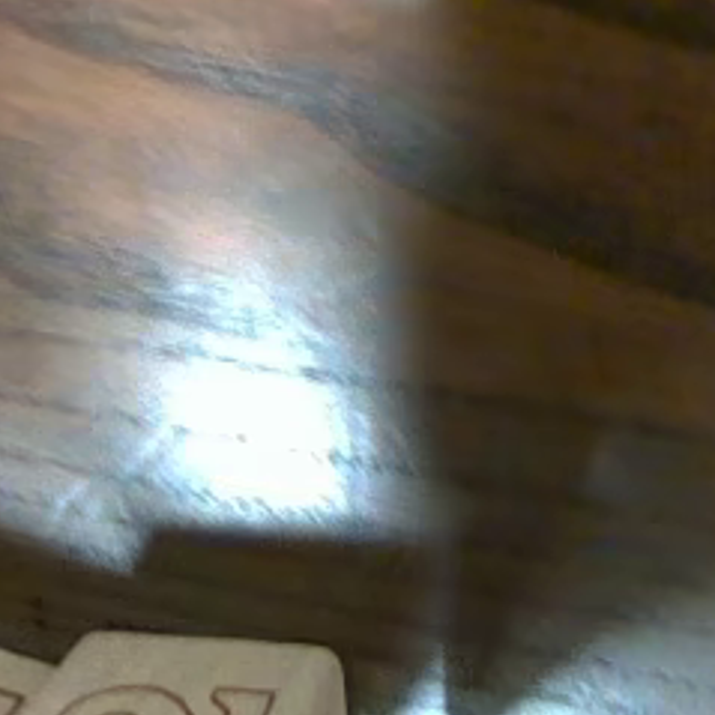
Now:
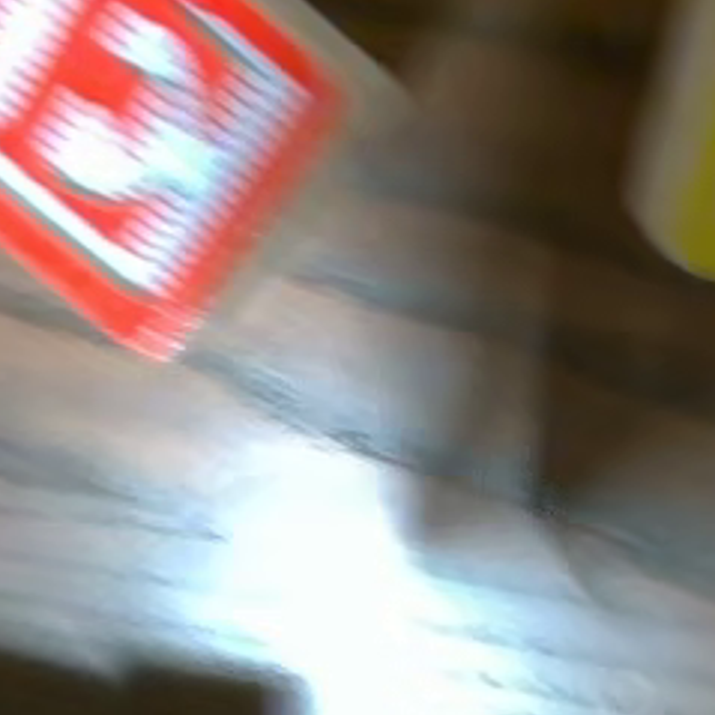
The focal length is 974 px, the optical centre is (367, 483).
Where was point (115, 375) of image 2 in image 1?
[169, 122]
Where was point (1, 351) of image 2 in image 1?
[17, 95]
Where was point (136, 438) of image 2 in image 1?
[193, 220]
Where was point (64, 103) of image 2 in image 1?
out of view
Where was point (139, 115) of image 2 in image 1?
out of view
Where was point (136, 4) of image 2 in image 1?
out of view
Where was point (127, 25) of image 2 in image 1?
out of view
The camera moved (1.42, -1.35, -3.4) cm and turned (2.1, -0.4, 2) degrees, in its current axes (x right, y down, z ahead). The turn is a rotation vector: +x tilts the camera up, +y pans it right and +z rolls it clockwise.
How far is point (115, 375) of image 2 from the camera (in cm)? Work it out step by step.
In image 1: (169, 122)
Lens distortion: small
Corrected for the turn = (169, 122) rotated by (-2.1, 0.4, -2) degrees = (167, 169)
Disparity in y = 169 - 375 = -206 px
Pixels from centre = 169 - 483 = -314 px
Depth = (focal length * move down - pixels from centre * move ahead) / disparity = (974 * (-1.35) - (-314) * (-3.4)) / (-206) = (-1314.9 - 1067.6) / (-206) = -2382.5 / (-206) = 11.6 cm
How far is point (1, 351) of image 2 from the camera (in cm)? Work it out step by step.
In image 1: (17, 95)
Lens distortion: small
Corrected for the turn = (17, 95) rotated by (-2.1, 0.4, -2) degrees = (17, 149)
Disparity in y = 149 - 351 = -202 px
Pixels from centre = 149 - 483 = -334 px
Depth = (focal length * move down - pixels from centre * move ahead) / disparity = (974 * (-1.35) - (-334) * (-3.4)) / (-202) = (-1314.9 - 1135.6) / (-202) = -2450.5 / (-202) = 12.1 cm
